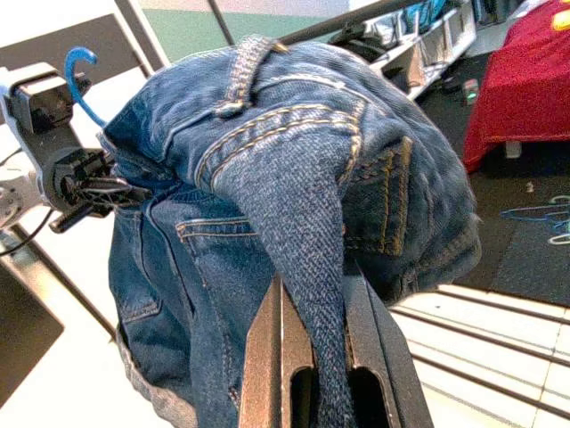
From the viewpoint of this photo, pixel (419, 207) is 110 millimetres away.
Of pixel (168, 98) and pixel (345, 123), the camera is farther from pixel (168, 98).
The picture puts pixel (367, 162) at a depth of 97 millimetres.
